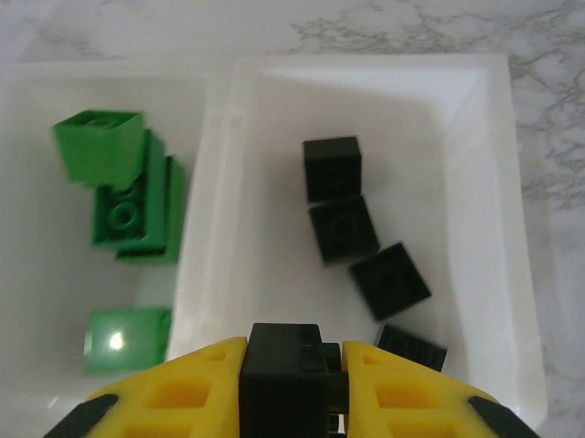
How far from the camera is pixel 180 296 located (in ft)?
0.449

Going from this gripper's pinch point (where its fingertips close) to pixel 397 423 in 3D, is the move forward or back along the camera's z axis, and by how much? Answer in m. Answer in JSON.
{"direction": "back", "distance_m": 0.036}

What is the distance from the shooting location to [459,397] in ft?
0.207

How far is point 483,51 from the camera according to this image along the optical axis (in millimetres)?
242

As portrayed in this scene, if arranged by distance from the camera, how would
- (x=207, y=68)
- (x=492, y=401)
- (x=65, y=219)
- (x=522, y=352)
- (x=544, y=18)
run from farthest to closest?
(x=544, y=18)
(x=65, y=219)
(x=207, y=68)
(x=522, y=352)
(x=492, y=401)

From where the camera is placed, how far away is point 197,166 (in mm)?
152

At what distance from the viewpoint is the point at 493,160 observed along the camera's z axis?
144 mm

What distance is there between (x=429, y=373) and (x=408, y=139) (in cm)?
15.3

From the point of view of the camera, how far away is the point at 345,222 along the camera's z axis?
7.66 inches

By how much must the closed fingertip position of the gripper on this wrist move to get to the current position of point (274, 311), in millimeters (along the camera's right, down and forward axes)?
(-11, 16, 114)

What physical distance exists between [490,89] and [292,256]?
0.429ft

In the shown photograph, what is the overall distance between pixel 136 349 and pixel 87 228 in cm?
9.9

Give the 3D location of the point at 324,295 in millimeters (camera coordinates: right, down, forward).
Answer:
(18, 42, 207)

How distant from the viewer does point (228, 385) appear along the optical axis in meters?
0.067

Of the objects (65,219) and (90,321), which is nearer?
(90,321)

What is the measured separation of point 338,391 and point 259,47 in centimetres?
25.2

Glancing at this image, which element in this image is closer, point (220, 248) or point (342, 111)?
point (220, 248)

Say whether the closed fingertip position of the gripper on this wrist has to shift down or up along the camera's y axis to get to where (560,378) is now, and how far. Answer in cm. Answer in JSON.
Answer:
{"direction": "down", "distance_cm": 4.4}

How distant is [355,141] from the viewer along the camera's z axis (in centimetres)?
19.4

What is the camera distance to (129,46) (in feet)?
0.916

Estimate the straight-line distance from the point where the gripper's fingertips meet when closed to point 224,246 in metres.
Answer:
0.059

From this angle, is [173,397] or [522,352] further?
[522,352]

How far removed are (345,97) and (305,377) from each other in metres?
0.135

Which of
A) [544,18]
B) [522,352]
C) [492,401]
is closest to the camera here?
[492,401]

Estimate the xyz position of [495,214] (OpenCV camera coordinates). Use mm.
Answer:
(80, -3, 140)

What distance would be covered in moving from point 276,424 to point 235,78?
0.459 ft

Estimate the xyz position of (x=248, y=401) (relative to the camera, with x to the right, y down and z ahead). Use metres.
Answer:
(-0.009, 0.036, 0.071)
